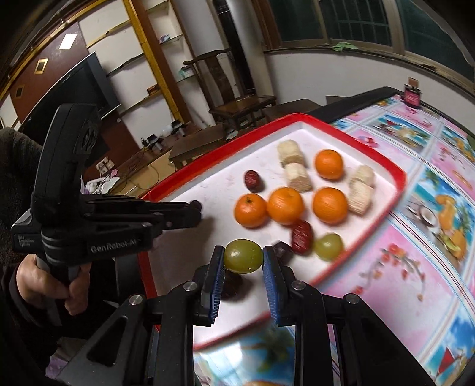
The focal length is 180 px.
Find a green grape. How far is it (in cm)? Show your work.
Position in the image: (243, 255)
Edge pixels: (243, 239), (243, 273)
Span in the image = 273 - 239 = 34 px
Actual span ~ 2.2 cm
Distance = focal length * actual span / span in the image = 180 * 2.2 / 34 = 11.6 cm
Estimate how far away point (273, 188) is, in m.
0.215
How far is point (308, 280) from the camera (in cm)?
14.0
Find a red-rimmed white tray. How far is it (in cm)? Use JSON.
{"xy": [213, 181], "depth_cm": 25.2}
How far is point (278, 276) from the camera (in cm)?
8.7
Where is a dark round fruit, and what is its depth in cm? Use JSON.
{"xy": [253, 181], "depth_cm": 20.8}
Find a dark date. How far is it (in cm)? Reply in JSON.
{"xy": [302, 232], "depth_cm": 15.2}
